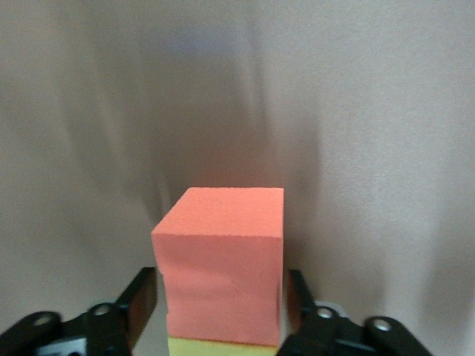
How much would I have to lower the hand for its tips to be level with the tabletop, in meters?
I'd estimate 0.032 metres.
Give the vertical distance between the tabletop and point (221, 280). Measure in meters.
It's 0.061 metres up.
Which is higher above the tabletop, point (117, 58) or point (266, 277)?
Point (266, 277) is higher.
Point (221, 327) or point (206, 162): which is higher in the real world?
Point (221, 327) is higher.
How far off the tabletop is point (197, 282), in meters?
It's 0.061 metres up.
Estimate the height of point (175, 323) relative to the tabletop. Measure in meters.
Its height is 0.061 metres.
